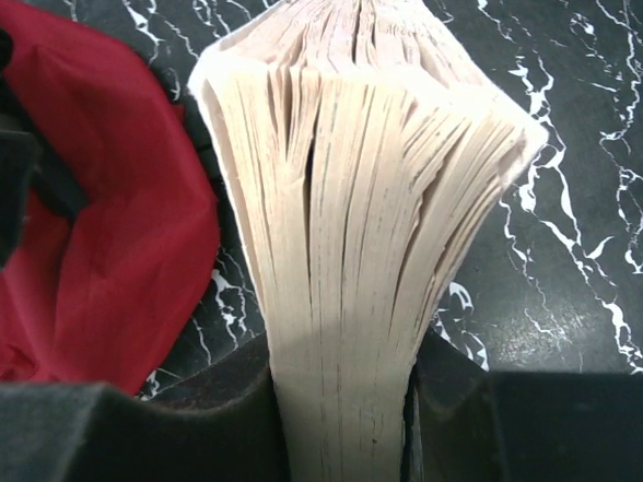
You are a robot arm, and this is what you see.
The spot at pixel (470, 125) — depth? (in metres) No need to be exact. Return JSON. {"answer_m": 0.07}
The spot at pixel (382, 256) — depth? (in metres) No need to be exact. Return JSON. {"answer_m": 0.07}
The spot at pixel (129, 455) — depth? (in metres) No need to be exact. Return JSON. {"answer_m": 0.04}
The spot at pixel (439, 159) — depth? (in metres) No need to be exact. Return JSON. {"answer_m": 0.07}
The spot at pixel (340, 261) — depth? (in metres) No need to be exact. Return JSON. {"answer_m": 0.07}
The spot at pixel (299, 443) — depth? (in metres) No need to be exact. Return JSON. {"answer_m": 0.09}
